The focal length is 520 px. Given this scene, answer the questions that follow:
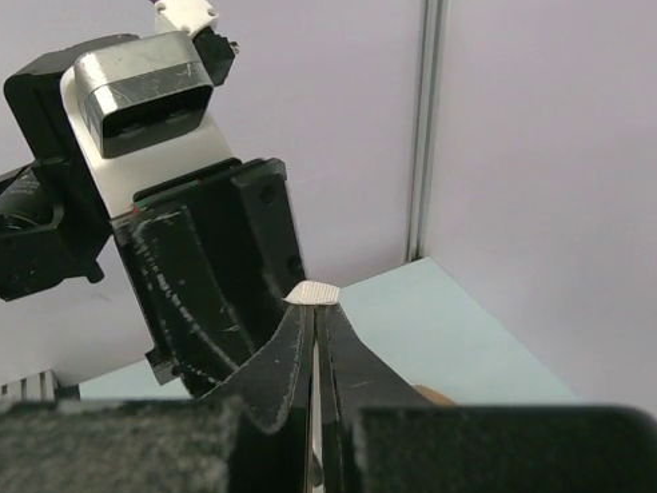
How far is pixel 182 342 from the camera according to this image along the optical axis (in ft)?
0.734

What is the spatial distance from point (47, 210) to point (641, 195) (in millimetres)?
616

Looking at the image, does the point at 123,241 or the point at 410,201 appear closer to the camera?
the point at 123,241

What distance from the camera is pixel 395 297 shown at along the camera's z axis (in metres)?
1.000

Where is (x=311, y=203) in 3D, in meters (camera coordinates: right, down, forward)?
(-0.030, -0.076, 0.937)

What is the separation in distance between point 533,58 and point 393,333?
49.3 cm

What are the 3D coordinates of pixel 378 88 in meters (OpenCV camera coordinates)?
(0.083, -0.262, 0.870)

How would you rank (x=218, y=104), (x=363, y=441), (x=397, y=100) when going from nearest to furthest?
(x=363, y=441) → (x=218, y=104) → (x=397, y=100)

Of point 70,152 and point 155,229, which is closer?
point 155,229

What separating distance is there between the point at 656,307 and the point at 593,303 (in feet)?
0.308

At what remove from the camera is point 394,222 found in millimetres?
1051

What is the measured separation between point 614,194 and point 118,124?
0.623 metres

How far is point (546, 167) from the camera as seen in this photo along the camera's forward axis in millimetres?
729

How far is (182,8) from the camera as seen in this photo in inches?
7.64

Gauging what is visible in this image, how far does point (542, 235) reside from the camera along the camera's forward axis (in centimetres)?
77.3

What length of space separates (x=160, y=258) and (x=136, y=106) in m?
0.059

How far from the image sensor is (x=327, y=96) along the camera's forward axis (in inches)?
32.99

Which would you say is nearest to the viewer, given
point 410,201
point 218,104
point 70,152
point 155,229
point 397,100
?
point 155,229

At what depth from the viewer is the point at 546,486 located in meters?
0.031

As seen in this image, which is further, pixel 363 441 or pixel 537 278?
pixel 537 278

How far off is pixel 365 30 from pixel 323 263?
1.430ft

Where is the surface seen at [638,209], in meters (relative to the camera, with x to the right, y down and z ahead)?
(0.368, -0.044, 0.619)

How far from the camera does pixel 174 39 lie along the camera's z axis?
0.189 meters
